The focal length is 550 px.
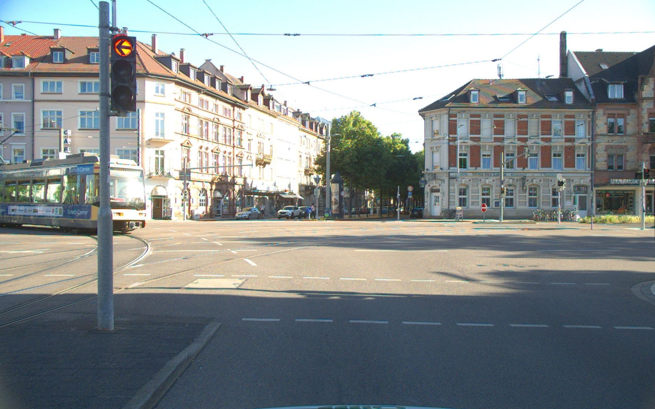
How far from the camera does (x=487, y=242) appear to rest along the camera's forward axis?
20478mm

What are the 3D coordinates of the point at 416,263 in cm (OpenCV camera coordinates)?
(204, 145, 1345)

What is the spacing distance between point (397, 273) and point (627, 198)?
5632cm

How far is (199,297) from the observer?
8.27 meters

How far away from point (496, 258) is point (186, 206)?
47300 mm

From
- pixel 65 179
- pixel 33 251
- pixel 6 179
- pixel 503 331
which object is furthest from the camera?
pixel 6 179

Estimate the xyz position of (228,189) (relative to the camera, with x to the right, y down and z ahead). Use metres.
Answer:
(-13.65, -1.47, 72.08)

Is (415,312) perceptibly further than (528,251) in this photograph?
No

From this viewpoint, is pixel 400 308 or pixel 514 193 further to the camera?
pixel 514 193

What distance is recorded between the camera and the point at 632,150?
191 ft

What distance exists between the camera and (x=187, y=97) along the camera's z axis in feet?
204

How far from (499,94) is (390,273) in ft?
171

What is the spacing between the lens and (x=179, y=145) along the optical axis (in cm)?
6010

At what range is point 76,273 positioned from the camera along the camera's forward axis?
11.0 m

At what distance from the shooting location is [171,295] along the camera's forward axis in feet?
27.4

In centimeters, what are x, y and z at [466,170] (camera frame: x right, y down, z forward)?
(1403, -302, 5766)

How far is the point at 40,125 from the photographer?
5700 centimetres

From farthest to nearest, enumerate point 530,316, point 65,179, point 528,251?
point 65,179
point 528,251
point 530,316

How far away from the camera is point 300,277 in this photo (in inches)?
416

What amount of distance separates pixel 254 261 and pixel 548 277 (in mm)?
6645

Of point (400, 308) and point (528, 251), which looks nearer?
point (400, 308)

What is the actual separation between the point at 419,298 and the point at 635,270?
270 inches

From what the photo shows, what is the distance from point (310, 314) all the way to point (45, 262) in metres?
8.65
